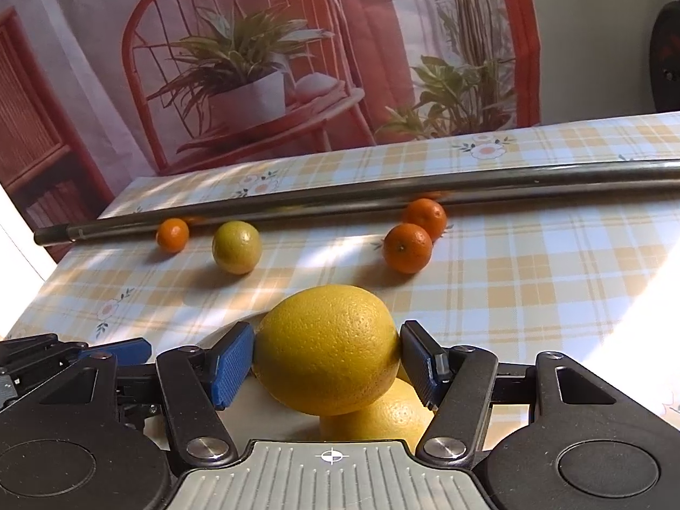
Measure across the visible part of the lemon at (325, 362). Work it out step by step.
Real span ≈ 4.5 cm
Endpoints: (324, 414), (328, 285)
Span in pixels = √((328 − 324)² + (414 − 285)²) = 129 px
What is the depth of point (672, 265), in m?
0.222
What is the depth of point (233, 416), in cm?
24.8
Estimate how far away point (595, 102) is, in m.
1.139
